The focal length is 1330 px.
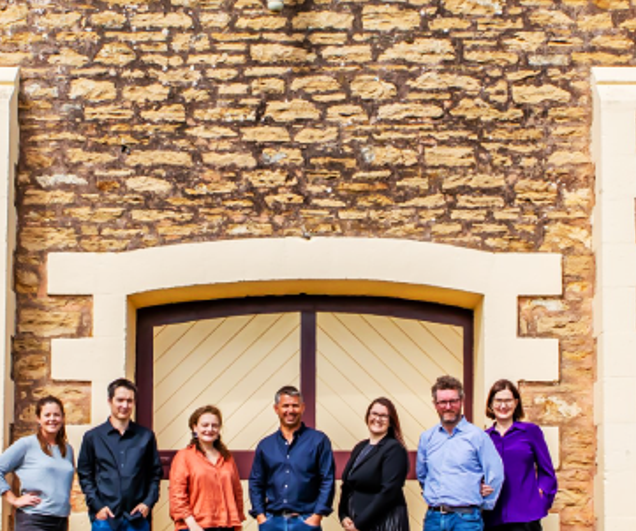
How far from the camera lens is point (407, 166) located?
8.18 meters

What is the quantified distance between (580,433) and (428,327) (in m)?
1.15

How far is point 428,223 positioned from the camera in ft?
26.8

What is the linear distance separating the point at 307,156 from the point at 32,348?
205cm

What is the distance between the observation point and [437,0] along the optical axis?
8.28 m

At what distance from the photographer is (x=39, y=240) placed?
808 centimetres

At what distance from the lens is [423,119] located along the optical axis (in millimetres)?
8208

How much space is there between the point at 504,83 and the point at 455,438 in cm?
224

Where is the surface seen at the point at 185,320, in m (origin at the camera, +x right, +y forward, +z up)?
(-0.84, 8.47, -0.35)

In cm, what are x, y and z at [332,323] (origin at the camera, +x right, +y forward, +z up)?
(9, 849, -37)

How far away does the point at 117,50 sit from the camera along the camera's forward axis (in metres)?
8.18

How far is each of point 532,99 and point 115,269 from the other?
9.09 feet

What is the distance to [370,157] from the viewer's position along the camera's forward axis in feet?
26.8

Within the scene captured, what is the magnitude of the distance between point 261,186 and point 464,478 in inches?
84.1

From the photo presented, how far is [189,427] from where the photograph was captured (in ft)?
27.2

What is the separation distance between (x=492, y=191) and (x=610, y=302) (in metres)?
0.97

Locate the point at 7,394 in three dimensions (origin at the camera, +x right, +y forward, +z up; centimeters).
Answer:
(-184, 786, -77)

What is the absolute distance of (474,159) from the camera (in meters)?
8.21
